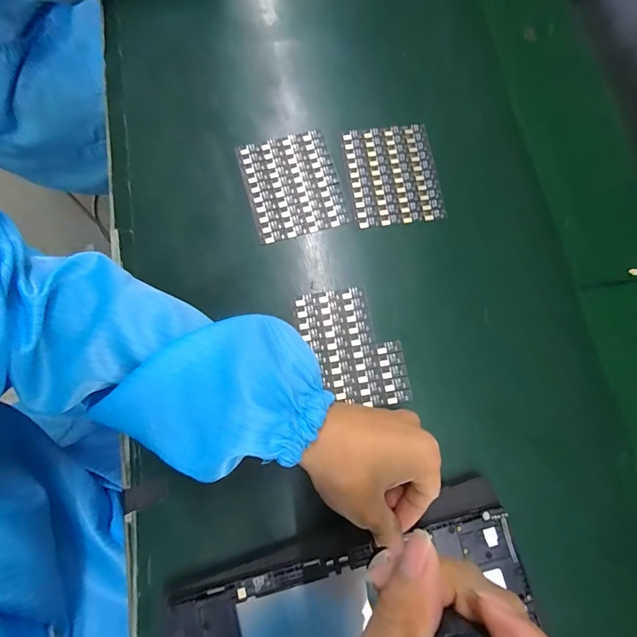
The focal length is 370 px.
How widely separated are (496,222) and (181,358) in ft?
1.368

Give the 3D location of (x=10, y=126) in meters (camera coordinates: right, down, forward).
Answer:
(-0.435, -0.272, 0.523)

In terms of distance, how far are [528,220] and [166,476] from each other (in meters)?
0.476

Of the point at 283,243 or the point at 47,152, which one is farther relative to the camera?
the point at 47,152

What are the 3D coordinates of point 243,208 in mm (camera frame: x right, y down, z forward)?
(-66, -96, 324)

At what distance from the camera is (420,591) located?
0.457 feet

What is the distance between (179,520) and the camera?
27.1cm

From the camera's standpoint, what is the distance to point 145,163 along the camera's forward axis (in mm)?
330

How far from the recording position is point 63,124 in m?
0.542

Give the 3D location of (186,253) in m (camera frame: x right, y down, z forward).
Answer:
(-0.112, -0.055, 0.315)

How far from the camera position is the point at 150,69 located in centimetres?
35.2

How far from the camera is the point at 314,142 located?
1.128 feet

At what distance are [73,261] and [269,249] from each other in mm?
144

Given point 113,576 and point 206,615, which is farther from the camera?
point 113,576

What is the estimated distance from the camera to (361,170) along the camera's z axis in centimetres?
34.0

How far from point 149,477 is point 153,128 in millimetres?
301

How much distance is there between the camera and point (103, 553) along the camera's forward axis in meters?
0.313

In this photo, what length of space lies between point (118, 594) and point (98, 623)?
21 mm

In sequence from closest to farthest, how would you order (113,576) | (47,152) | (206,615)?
(206,615) < (113,576) < (47,152)

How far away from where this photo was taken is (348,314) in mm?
310

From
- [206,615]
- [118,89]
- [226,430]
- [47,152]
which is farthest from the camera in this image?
[47,152]

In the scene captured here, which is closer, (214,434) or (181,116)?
(214,434)

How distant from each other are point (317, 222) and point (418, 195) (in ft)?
0.316
